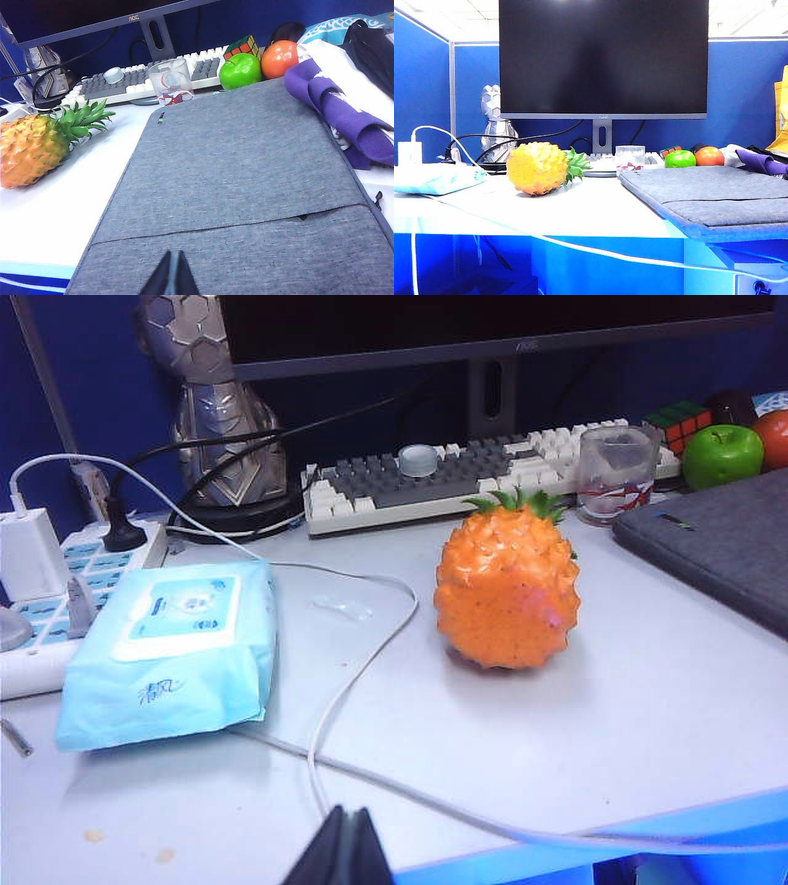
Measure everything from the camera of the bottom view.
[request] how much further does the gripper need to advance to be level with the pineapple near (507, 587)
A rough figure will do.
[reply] 24 cm
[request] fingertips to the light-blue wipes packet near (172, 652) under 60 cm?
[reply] Yes
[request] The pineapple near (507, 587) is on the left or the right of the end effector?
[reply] Right
